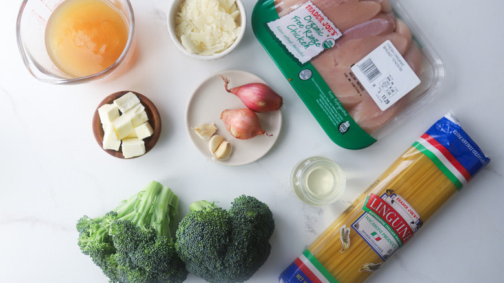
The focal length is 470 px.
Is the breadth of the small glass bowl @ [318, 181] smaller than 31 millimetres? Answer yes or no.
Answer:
No.
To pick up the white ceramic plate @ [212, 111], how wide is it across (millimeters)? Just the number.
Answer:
114
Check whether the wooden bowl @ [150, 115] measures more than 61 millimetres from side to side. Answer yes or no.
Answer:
Yes.
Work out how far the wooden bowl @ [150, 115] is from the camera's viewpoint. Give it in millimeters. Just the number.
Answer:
555
